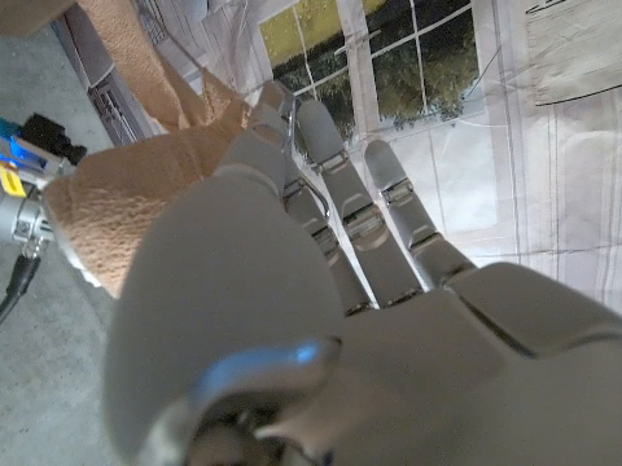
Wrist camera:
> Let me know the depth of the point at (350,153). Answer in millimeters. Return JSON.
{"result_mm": 511}
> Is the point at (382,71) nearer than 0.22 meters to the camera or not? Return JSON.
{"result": false}
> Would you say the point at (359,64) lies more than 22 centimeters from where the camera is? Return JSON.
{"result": true}
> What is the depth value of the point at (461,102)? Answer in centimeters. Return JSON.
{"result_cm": 40.7}
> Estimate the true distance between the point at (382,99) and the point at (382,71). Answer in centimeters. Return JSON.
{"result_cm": 3.8}
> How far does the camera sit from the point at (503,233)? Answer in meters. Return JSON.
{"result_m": 0.444}
